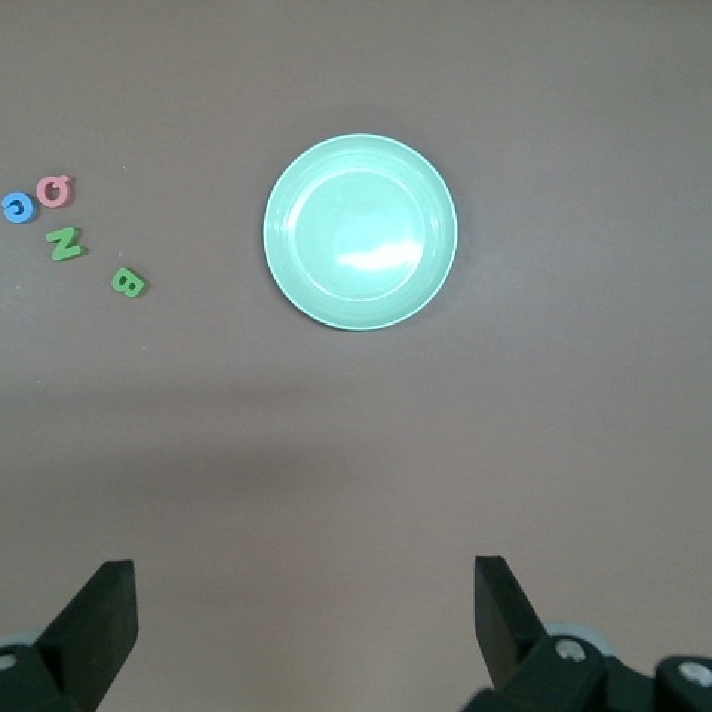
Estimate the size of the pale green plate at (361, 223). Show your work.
Actual size ≈ 19.7 cm
Edges: (360, 135), (360, 330)
Size in the image = 330 − 135 = 195 px
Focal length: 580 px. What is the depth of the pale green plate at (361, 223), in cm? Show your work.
Depth = focal length × actual size / size in the image = 580 × 19.7 / 195 = 58.6 cm
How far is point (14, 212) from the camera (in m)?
0.603
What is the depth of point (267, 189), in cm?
60.5
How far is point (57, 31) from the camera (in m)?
0.593
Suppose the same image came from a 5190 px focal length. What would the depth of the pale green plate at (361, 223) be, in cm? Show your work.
Depth = focal length × actual size / size in the image = 5190 × 19.7 / 195 = 524.3 cm
